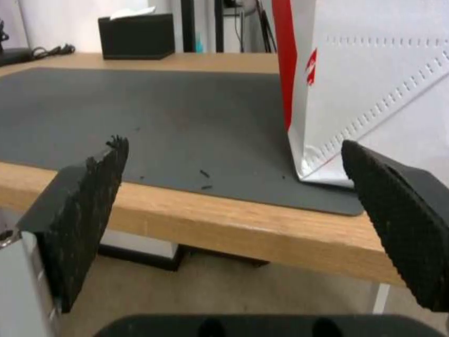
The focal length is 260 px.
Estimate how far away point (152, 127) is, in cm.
37.9
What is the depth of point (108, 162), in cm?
11.4
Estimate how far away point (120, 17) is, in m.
0.764
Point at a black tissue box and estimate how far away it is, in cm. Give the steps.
Location: (137, 37)
Endpoints: (100, 40), (173, 35)
Size in the image = sqrt((173 - 100)^2 + (40 - 35)^2) = 73 px
Physical size ≈ 22.7 cm
Distance from the camera = focal length * physical size / size in the image = 260 * 22.7 / 73 = 80.8 cm
